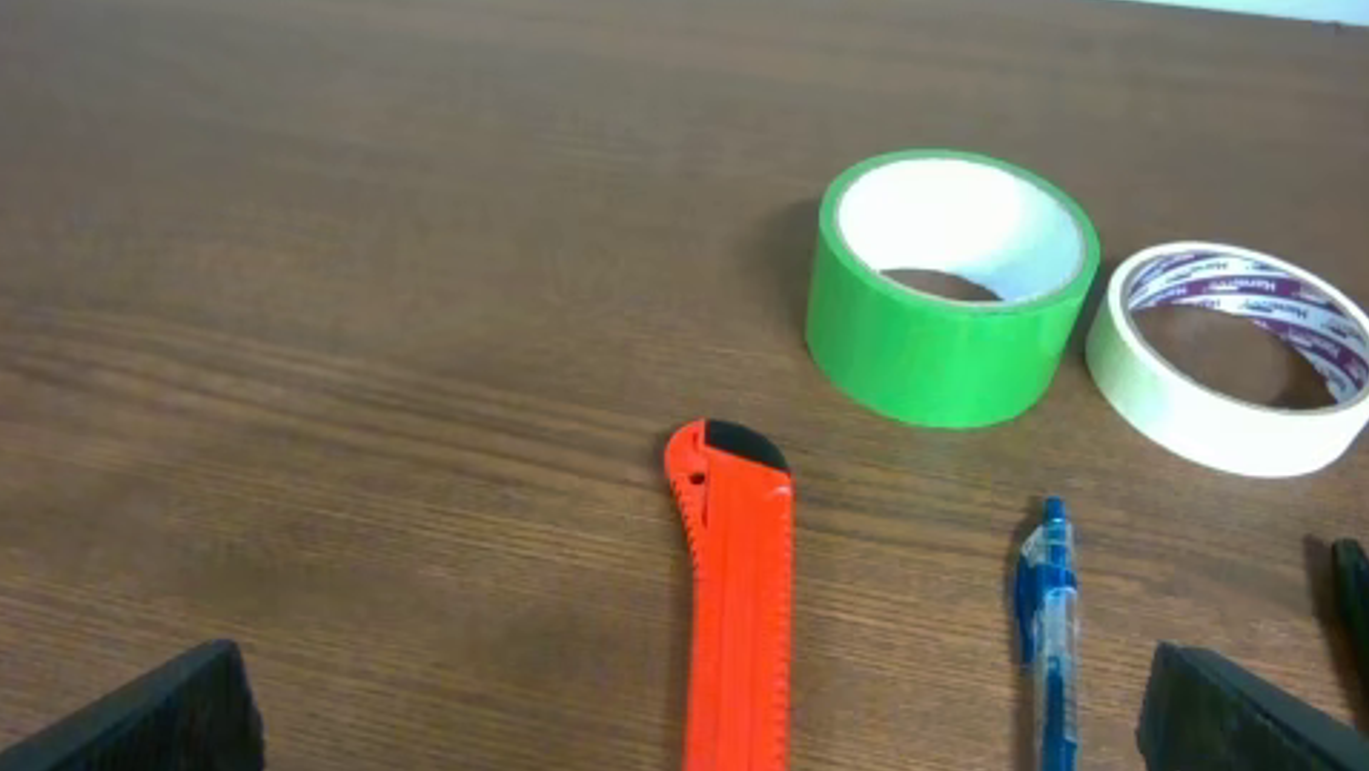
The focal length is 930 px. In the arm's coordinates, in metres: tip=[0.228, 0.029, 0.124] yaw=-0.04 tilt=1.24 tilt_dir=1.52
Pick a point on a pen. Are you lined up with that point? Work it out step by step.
Pen: at (1367, 614)
Going straight down, the gripper lands: below the image
Error right in the image ~ 0.183 m
Error up in the image ~ 0.087 m
Image right, in the arm's axes = (cos(yaw), sin(yaw)) = (cos(-0.04), sin(-0.04)) = (0.999, -0.040)
Image up, in the arm's axes = (-sin(yaw), cos(yaw)) = (0.040, 0.999)
Move = error right * image right + error up * image up = 0.183 * (0.999, -0.040) + 0.087 * (0.040, 0.999) = (0.186, 0.080) m
New position = tip + move = (0.228, 0.029) + (0.186, 0.080) = (0.414, 0.109) m
Distance to move = sqrt(0.186**2 + 0.080**2) = 0.202 m
Lined up (within 0.02 m)? 0.202 >= 0.02, so no
